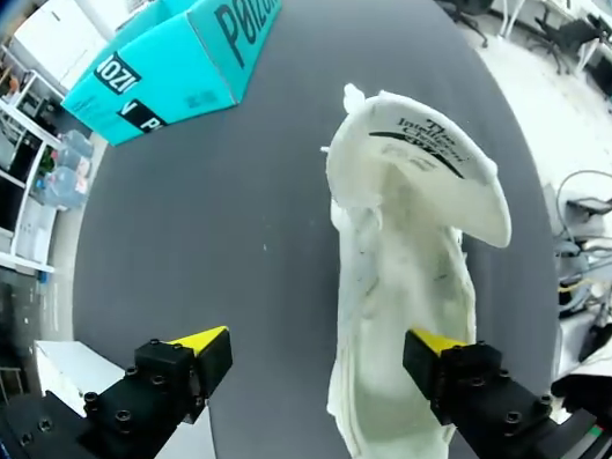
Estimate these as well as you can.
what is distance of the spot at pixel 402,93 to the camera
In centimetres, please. The depth is 25.5 centimetres.
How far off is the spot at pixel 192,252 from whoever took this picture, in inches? Estimated at 9.4 inches.
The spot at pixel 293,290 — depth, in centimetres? It's 21.1 centimetres away.
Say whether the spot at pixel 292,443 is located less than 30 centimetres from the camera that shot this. yes
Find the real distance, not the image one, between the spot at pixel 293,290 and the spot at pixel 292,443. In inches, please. About 6.2 inches, straight-line.
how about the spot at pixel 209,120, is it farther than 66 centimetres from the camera no
